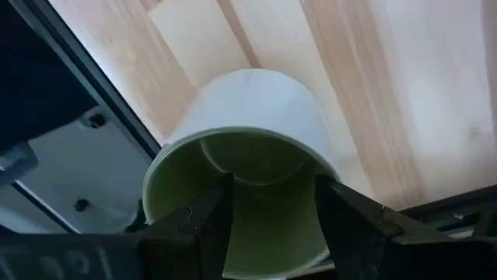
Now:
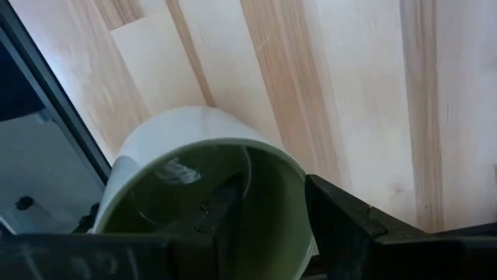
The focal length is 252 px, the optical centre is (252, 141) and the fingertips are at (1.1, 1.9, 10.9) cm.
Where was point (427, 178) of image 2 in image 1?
out of view
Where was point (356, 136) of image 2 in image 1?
[419, 82]
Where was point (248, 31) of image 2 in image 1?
out of view
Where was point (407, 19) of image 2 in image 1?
out of view
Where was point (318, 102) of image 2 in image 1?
[374, 49]
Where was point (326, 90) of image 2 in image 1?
[383, 35]
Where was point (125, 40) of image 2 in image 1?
[164, 18]
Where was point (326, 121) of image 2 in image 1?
[385, 70]
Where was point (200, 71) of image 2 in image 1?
[243, 36]
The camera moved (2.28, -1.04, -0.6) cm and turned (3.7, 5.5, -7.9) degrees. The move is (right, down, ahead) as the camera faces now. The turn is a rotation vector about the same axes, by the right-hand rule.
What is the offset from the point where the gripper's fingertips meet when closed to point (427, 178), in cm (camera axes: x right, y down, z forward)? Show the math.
Same point in image 1: out of view, so can't triangulate
Depth ≈ 18.8 cm
Right of the camera = (x − centre x) × depth / focal length = (427 − 252) × 18.8 / 252 = 13.1 cm
Down from the camera = (y − centre y) × depth / focal length = (178 − 141) × 18.8 / 252 = 2.8 cm
From the fingertips = (right, down, depth) − fingertips = (13.1, 2.8, 18.8) − (1.1, 1.9, 10.9) = (12.0, 0.9, 7.9) cm
Is that point where the fingertips would close? no
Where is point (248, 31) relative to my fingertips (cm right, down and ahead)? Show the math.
Same point in image 1: out of view, so can't triangulate
Depth ≈ 15.7 cm
Right of the camera = (x − centre x) × depth / focal length = (248 − 252) × 15.7 / 252 = -0.2 cm
Down from the camera = (y − centre y) × depth / focal length = (31 − 141) × 15.7 / 252 = -6.9 cm
From the fingertips = (right, down, depth) − fingertips = (-0.2, -6.9, 15.7) − (1.1, 1.9, 10.9) = (-1.3, -8.8, 4.8) cm
Is that point where the fingertips would close? no
